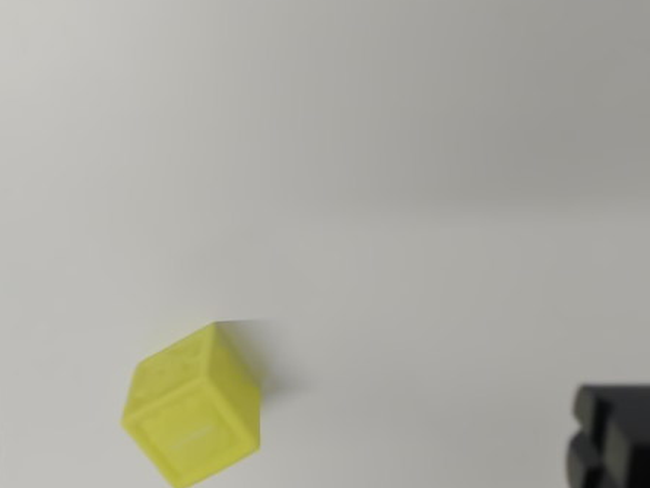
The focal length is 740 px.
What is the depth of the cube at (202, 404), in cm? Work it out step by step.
Actual span ≈ 7.3 cm
Edges: (136, 441), (251, 377)
Span in pixels = sqrt((251 - 136)^2 + (441 - 377)^2) = 132 px
Distance = focal length * actual span / span in pixels = 740 * 7.3 / 132 = 40.9 cm
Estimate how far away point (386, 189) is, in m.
0.401
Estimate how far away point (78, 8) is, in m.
0.358
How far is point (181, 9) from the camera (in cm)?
36.1
